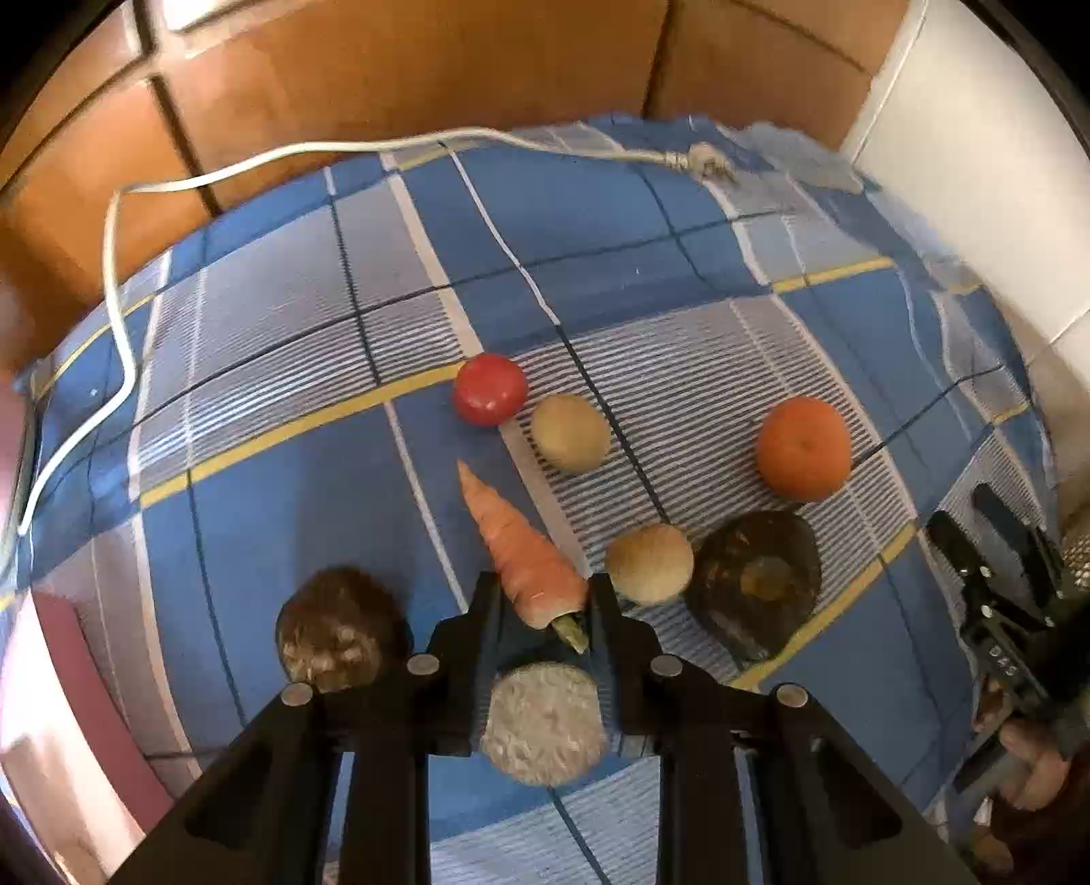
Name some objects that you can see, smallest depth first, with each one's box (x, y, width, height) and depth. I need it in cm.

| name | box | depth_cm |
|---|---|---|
| round beige textured object | [480, 662, 126, 124] | 9.4 |
| dark brown mushroom | [275, 566, 137, 127] | 10.1 |
| dark brown mushroom | [685, 511, 136, 153] | 11.4 |
| small beige potato | [605, 524, 89, 81] | 11.9 |
| red cherry tomato | [453, 353, 75, 73] | 13.8 |
| small beige potato | [531, 393, 80, 80] | 13.8 |

